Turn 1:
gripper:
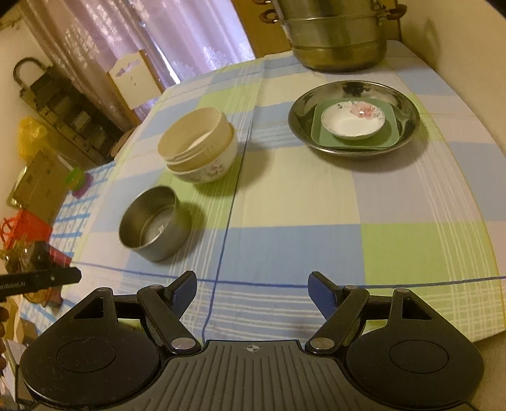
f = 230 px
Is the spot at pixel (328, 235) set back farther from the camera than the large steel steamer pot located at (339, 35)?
No.
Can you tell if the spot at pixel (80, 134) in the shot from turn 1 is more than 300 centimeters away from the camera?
No.
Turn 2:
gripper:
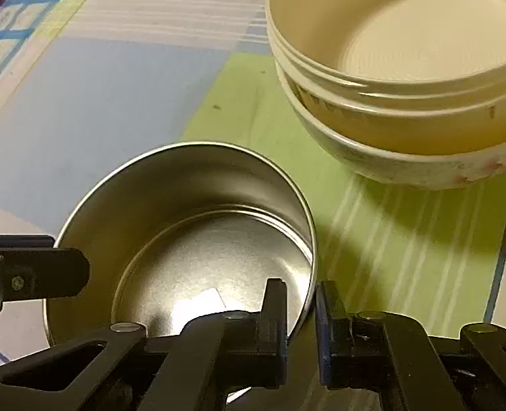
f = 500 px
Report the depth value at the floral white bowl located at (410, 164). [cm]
Approximately 16.6 centimeters.
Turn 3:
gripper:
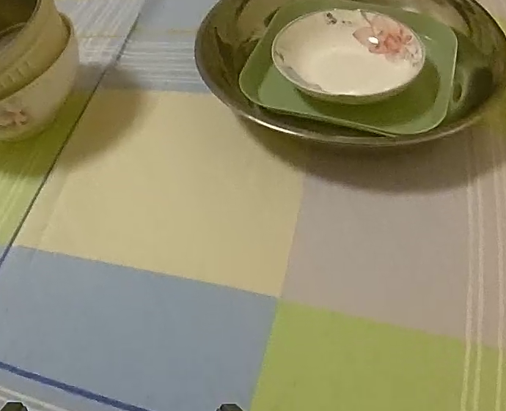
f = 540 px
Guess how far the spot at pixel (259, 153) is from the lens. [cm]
Approximately 34.4 centimeters.
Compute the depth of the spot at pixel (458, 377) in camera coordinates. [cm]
Approximately 24.2 centimeters.
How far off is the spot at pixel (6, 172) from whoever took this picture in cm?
Approximately 36.9 centimeters.
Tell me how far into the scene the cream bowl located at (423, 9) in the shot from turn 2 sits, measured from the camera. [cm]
Approximately 22.2 centimeters.
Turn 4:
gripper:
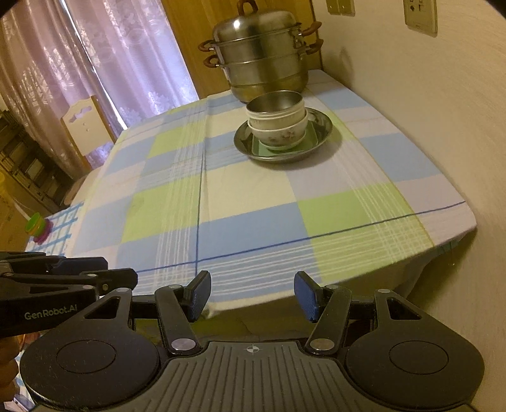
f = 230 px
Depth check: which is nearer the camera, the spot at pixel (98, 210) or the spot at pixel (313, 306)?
The spot at pixel (313, 306).
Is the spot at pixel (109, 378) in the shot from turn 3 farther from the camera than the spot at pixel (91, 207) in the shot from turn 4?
No.
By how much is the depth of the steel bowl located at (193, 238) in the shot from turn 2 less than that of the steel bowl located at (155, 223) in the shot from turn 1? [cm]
16.8 centimeters.
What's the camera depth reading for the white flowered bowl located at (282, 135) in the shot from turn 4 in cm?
Approximately 42.6 centimeters.
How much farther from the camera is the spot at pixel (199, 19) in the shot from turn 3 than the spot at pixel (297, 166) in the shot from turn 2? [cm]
20.4 centimeters.
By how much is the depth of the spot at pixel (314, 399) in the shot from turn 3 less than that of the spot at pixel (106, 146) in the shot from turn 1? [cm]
180.2 centimeters.
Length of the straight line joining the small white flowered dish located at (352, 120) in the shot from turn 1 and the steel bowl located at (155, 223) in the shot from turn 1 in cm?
Approximately 37.8 centimeters.
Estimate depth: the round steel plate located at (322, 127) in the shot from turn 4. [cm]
Approximately 46.6 centimeters.
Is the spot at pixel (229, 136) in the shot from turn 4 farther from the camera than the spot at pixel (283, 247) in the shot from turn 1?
Yes.
